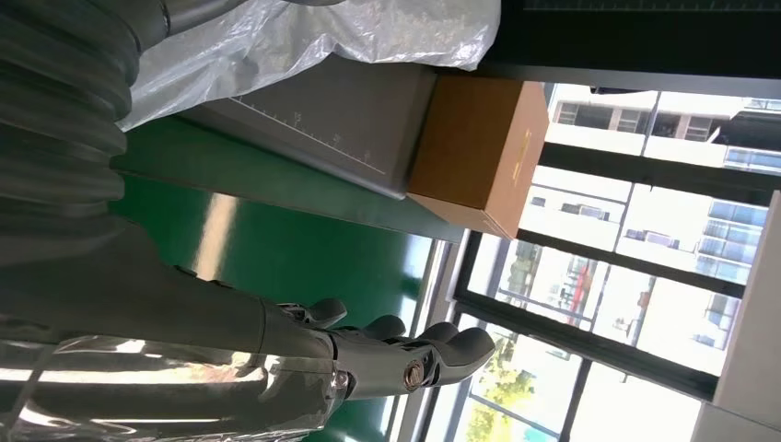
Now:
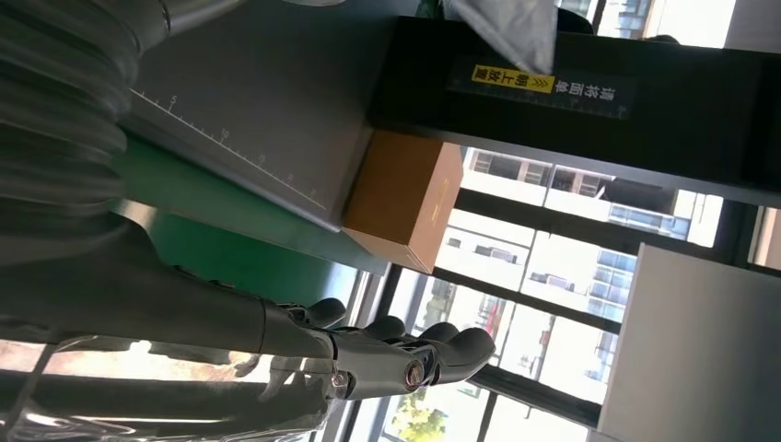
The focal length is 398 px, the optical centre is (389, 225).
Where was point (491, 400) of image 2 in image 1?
[584, 363]
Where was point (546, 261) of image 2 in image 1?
[645, 216]
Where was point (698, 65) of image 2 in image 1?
out of view
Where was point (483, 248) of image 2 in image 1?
[570, 205]
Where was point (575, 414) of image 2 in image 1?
[684, 385]
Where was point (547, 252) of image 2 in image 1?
[646, 207]
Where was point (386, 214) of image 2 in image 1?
[456, 175]
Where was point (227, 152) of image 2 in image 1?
[253, 113]
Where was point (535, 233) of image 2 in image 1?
[632, 186]
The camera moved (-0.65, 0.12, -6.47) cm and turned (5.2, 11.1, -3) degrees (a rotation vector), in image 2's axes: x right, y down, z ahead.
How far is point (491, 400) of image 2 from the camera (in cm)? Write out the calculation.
Match in image 1: (584, 363)
Lens distortion: small
With the camera's turn undone = (584, 363) rotated by (-5.2, -11.1, 3) degrees = (493, 401)
Parallax in x = 493 - 491 = 2 px, too small to triangulate
Depth by eye ≈ 293.8 cm
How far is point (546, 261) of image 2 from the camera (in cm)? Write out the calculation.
Match in image 1: (645, 216)
Lens distortion: small
With the camera's turn undone = (645, 216) rotated by (-5.2, -11.1, 3) degrees = (547, 262)
Parallax in x = 547 - 546 = 1 px, too small to triangulate
Depth by eye ≈ 316.9 cm
